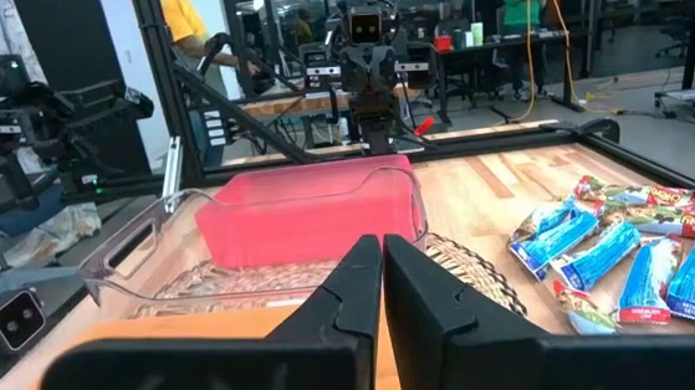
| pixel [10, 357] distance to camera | 36.7 centimetres |
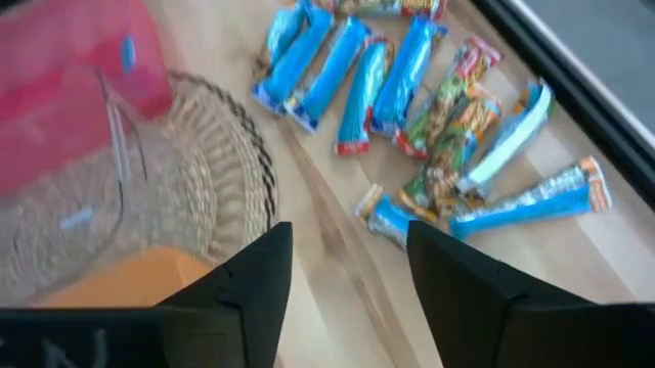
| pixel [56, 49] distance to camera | 42.7 centimetres |
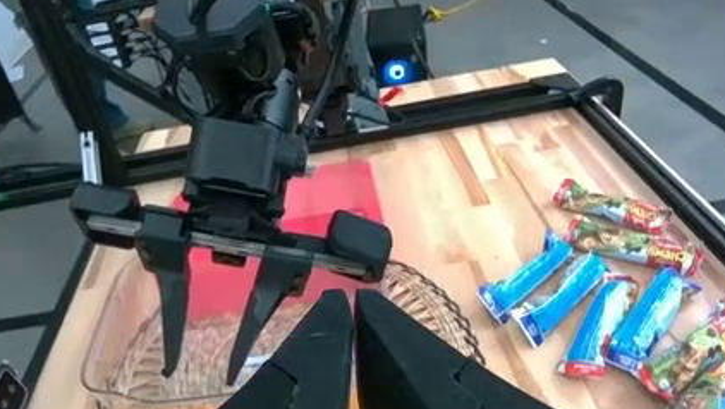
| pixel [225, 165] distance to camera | 29.3 centimetres |
